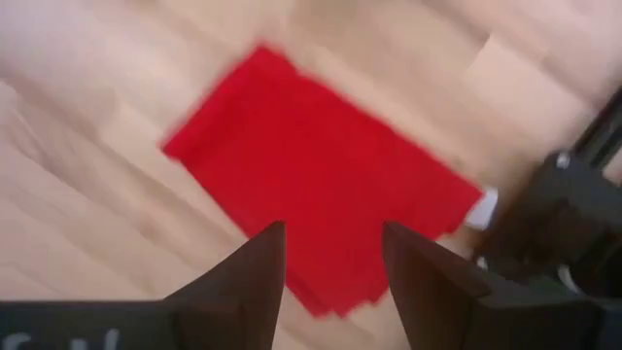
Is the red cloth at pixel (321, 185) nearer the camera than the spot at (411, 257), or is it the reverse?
the spot at (411, 257)
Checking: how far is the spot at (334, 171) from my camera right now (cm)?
26.7 centimeters
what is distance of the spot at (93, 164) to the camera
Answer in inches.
11.3 inches
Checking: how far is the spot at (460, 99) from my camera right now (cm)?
27.4 centimeters
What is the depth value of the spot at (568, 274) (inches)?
8.9 inches
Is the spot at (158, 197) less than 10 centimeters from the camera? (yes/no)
no
